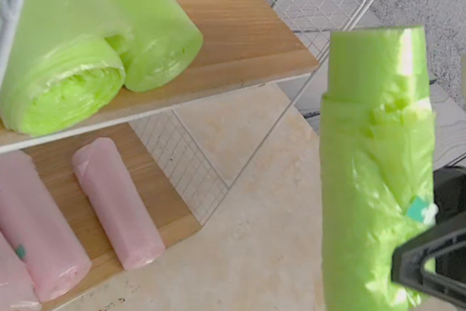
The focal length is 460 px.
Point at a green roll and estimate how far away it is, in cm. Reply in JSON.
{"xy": [378, 116], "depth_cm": 18.6}
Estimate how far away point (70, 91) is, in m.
0.213
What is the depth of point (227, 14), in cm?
37.7
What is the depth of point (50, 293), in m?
0.382
